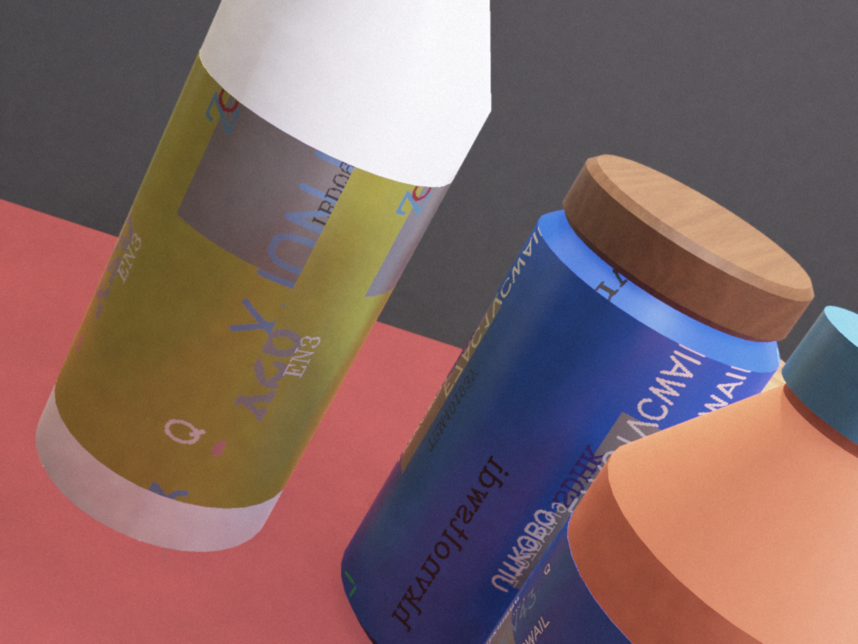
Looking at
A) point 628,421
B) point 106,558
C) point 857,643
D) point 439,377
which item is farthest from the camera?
point 439,377

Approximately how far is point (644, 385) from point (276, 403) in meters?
0.09

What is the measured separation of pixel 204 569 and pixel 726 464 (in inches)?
5.99

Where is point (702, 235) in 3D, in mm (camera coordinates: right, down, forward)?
(61, -19, 261)

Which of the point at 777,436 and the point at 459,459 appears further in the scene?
the point at 459,459

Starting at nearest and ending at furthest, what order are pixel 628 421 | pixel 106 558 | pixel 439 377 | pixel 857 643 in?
pixel 857 643, pixel 628 421, pixel 106 558, pixel 439 377

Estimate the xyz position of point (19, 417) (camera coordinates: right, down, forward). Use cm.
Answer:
(-11.0, 2.6, 31.4)

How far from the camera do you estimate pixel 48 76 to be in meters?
0.68

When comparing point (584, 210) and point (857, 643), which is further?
point (584, 210)

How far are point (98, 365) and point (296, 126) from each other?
0.268ft

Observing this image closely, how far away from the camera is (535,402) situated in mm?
267

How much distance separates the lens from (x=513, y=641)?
0.22 m

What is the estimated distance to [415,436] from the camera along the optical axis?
30.2cm

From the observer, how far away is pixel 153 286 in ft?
0.90

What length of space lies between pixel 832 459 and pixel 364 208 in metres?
0.12

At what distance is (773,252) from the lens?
0.28m

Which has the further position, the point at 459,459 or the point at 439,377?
the point at 439,377

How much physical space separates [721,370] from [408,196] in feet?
0.26

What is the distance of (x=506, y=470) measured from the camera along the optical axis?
27.3 cm

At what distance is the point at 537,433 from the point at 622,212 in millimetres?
54

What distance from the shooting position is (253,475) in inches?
11.66

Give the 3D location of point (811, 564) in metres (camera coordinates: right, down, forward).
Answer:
(0.062, 0.039, 0.188)

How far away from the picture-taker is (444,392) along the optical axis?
29.4cm
